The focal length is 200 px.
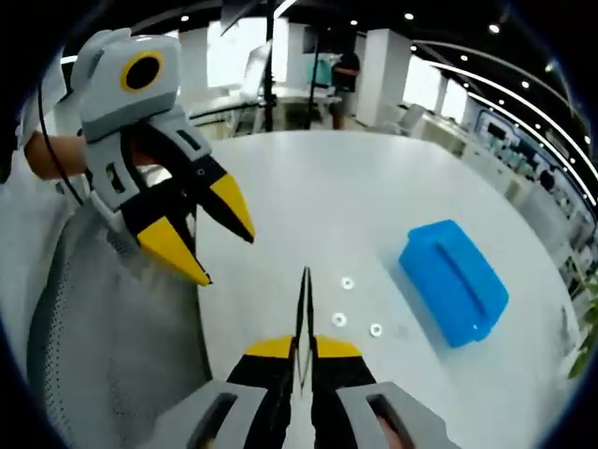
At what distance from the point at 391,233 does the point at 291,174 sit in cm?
23.5

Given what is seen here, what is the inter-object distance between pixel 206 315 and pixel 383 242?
26.0 centimetres

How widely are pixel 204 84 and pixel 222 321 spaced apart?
13.961ft

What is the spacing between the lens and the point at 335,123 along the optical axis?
6.704 ft

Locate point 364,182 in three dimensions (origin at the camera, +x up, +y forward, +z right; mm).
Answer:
(121, 404, 137)

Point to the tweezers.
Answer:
(304,308)

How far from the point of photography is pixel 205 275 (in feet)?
0.328

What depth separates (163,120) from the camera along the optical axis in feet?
0.329

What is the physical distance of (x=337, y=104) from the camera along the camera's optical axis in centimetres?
185.5

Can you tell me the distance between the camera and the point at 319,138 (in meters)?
0.585

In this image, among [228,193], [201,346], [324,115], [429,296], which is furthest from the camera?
[324,115]

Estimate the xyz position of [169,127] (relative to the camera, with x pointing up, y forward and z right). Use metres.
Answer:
(0.080, 0.103, -0.096)

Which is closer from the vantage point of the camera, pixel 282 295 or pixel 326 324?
pixel 326 324

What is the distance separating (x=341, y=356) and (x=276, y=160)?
1.480 ft

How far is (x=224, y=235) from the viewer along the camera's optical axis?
0.898 ft

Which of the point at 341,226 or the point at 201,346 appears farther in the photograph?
the point at 341,226

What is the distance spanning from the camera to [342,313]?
0.206 m

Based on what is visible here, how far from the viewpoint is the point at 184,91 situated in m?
2.517
